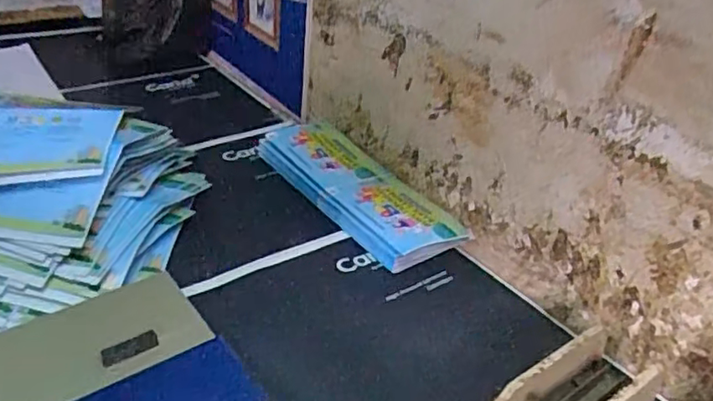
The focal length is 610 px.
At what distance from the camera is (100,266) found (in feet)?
1.92

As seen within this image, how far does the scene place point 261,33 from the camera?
3.554 feet

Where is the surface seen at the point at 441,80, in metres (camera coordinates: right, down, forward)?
(0.101, -0.142, 0.722)

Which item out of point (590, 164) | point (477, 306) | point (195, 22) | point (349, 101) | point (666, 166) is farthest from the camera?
point (195, 22)

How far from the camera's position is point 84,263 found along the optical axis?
0.59 m

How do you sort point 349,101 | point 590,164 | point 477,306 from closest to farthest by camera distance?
point 590,164
point 477,306
point 349,101

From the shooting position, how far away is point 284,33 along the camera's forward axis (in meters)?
1.05

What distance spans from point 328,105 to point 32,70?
1.946ft

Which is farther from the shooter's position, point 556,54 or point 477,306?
point 477,306

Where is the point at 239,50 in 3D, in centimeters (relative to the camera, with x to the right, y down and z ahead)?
(-22.1, -28.2, 114.6)

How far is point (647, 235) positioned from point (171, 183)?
51.9cm

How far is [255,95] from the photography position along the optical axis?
1.06m

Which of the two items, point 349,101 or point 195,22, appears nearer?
point 349,101

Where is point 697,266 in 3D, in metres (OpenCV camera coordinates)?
(0.292, 0.056, 0.518)

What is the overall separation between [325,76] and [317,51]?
0.06 metres

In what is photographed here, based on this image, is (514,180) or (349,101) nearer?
(514,180)

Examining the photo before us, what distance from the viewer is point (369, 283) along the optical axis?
0.67 meters

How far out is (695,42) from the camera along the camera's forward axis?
47.8 centimetres

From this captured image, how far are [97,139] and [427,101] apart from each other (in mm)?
380

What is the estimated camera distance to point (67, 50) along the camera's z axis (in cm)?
129.0

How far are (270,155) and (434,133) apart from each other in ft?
0.81

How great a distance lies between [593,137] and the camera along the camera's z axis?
1.876 ft

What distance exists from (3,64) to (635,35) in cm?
108.4
